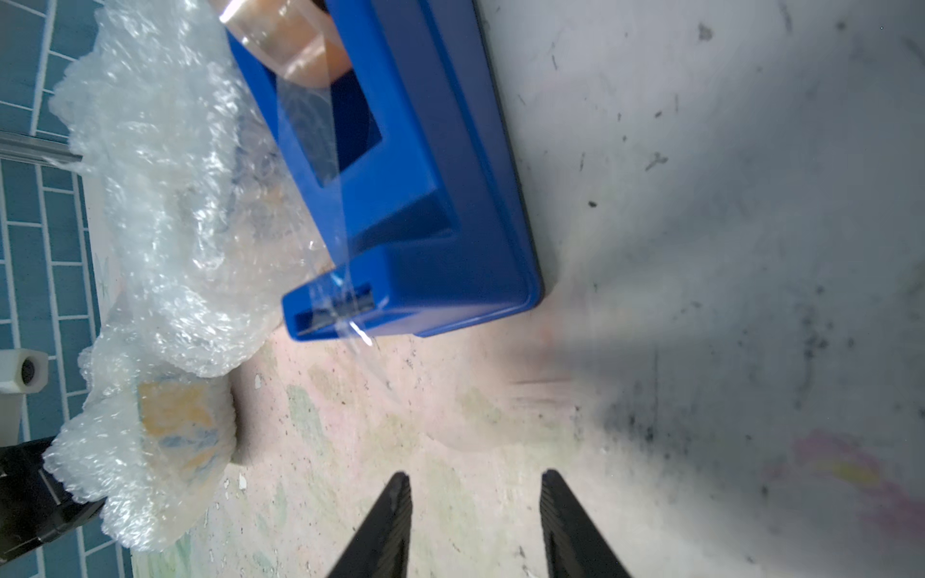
Say how the jaws should travel, in their own frame, to arrive at the bubble wrap at (x=217, y=235). In centimeters, please.
Answer:
left 10.1 / up 4.9 / forward 6.4
